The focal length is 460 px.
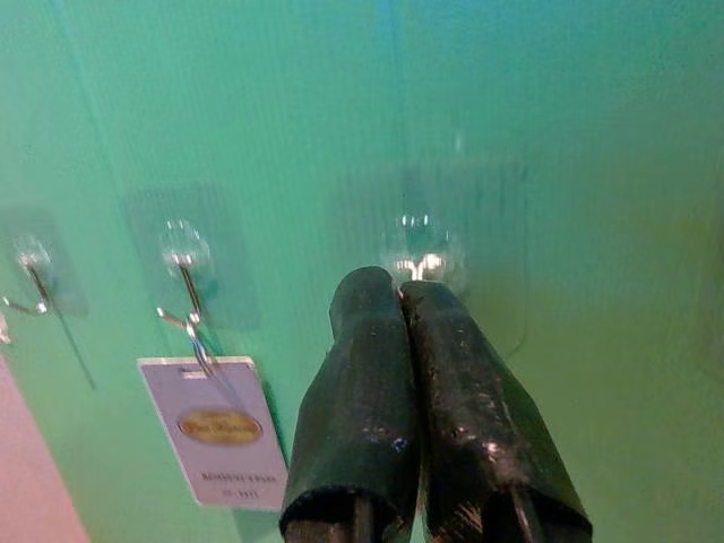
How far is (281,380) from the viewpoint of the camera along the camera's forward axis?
17.8cm

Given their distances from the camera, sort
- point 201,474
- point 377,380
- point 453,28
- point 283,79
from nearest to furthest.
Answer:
point 377,380, point 453,28, point 283,79, point 201,474

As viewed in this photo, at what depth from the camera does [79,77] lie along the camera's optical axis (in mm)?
157

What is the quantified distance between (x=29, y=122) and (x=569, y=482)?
21.5cm

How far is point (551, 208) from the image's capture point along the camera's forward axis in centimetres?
11.4

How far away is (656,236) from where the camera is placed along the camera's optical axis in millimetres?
108

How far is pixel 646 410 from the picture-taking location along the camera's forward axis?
12.5cm

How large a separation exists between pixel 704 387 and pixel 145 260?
0.19m

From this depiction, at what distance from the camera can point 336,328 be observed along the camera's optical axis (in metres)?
0.08

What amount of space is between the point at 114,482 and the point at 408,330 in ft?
0.91

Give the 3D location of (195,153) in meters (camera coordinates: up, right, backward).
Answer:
(0.038, -0.056, -0.150)

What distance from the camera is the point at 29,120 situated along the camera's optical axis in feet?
0.58

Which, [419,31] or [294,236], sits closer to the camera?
[419,31]

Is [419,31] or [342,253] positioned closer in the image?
[419,31]

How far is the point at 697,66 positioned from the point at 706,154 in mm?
19

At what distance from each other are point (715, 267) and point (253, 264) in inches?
5.22

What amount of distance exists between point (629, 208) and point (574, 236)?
1.4 cm

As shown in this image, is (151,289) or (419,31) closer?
(419,31)

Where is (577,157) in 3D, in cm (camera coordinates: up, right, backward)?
(2.6, 5.1, -10.7)

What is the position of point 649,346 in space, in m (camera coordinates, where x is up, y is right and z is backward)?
(-0.021, 0.076, -0.119)

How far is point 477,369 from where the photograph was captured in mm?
66

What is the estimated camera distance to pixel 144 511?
273mm

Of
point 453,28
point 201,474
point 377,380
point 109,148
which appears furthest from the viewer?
point 201,474
